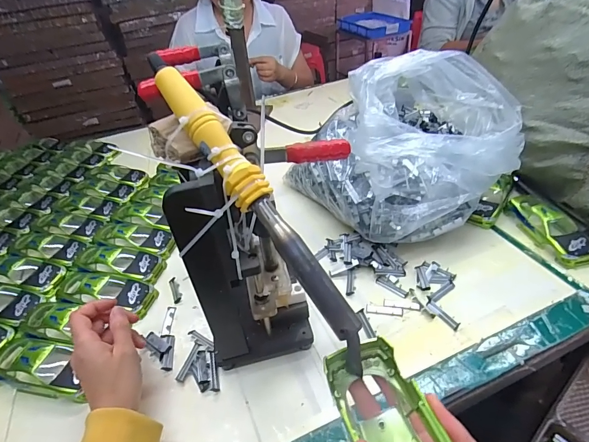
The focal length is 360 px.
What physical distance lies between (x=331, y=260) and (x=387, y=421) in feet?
0.902

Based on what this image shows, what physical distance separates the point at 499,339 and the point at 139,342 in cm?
39.4

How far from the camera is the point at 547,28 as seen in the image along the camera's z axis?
1.701ft

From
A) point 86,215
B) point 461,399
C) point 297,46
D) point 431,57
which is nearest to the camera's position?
point 461,399

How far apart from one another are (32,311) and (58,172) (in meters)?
0.391

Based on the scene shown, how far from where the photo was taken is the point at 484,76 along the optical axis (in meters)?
0.482

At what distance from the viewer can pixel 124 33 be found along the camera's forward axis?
6.941ft

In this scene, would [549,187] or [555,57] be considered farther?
[549,187]

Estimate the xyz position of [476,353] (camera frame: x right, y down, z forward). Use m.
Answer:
(0.197, 0.144, 0.386)

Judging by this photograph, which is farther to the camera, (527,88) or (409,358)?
(527,88)

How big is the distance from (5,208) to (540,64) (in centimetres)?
92.0

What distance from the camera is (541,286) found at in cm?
44.7

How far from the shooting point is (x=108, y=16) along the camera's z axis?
2057 mm

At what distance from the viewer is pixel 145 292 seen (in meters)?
0.470

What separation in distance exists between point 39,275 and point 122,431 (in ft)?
1.044

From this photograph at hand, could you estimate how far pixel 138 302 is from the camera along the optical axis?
459mm

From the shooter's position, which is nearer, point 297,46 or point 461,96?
point 461,96

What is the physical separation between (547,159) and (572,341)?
0.271 metres

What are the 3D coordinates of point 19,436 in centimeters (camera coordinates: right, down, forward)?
(-27.8, 21.8, 36.0)

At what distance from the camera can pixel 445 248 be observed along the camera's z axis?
1.657 ft

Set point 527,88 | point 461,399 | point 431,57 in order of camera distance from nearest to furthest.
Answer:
point 461,399, point 431,57, point 527,88

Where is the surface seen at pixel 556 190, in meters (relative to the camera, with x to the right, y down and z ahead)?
(0.398, -0.046, 0.541)

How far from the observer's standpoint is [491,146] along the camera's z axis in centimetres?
45.2
